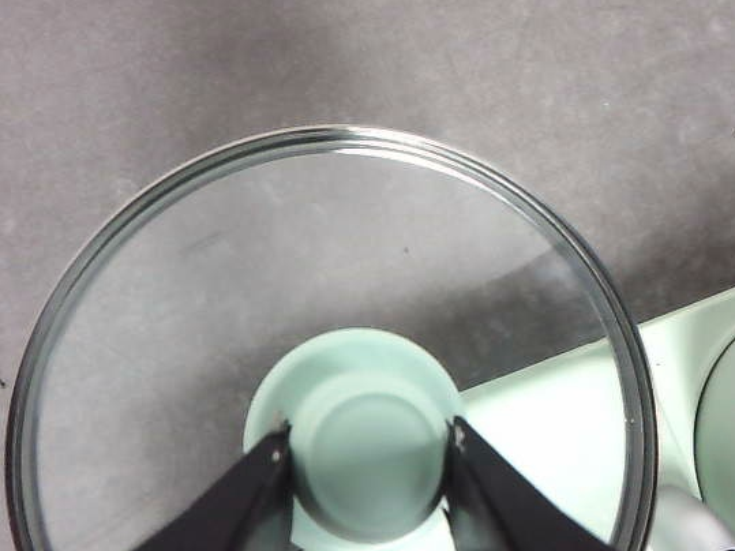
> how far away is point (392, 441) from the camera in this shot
11.1 centimetres.
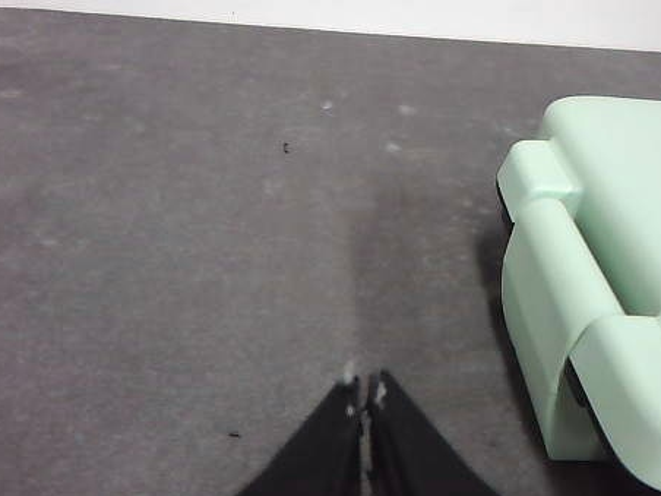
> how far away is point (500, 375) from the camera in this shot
28.9 centimetres.
